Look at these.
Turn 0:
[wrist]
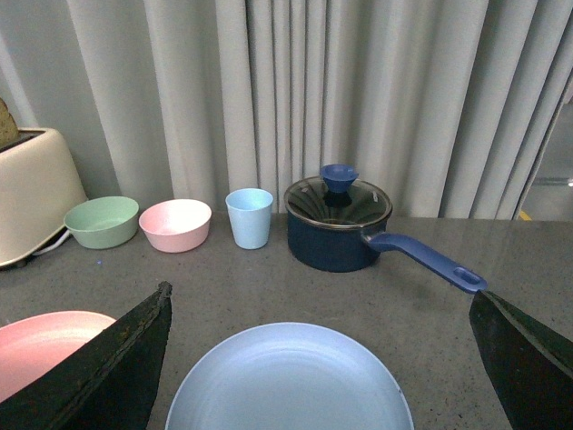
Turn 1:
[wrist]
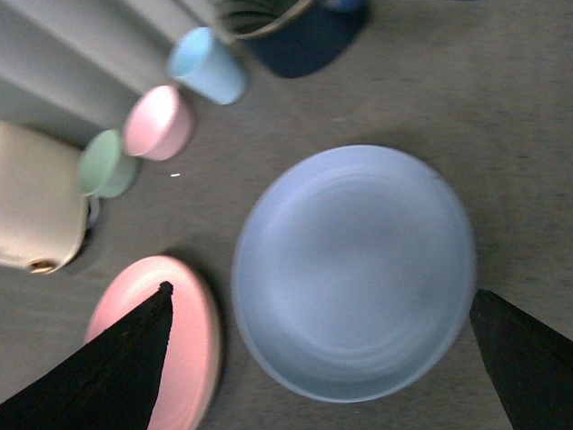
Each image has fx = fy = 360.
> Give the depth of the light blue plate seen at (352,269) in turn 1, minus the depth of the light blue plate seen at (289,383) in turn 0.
-5.5 centimetres
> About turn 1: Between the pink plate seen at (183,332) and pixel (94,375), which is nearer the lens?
Pixel (94,375)
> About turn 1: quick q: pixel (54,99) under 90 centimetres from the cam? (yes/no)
Yes
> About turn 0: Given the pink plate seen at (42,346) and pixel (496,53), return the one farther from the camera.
Pixel (496,53)
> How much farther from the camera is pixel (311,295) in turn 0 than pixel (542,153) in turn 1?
23.5 centimetres
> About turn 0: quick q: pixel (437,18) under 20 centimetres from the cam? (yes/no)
No
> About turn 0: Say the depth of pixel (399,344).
43.6 centimetres
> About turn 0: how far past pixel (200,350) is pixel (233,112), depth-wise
18.7 centimetres
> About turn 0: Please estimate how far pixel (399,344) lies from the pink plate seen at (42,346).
41.9 centimetres
